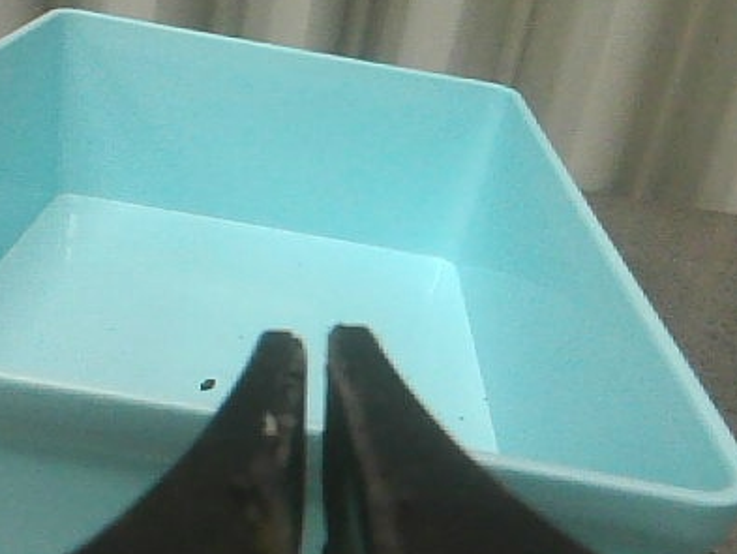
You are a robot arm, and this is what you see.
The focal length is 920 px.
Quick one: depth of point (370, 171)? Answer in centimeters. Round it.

48cm

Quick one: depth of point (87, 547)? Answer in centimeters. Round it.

6cm

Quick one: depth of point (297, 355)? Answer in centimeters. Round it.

11cm

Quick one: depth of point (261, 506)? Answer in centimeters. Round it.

7cm

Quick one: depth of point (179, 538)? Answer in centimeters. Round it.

7cm

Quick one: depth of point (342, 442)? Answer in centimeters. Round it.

10cm

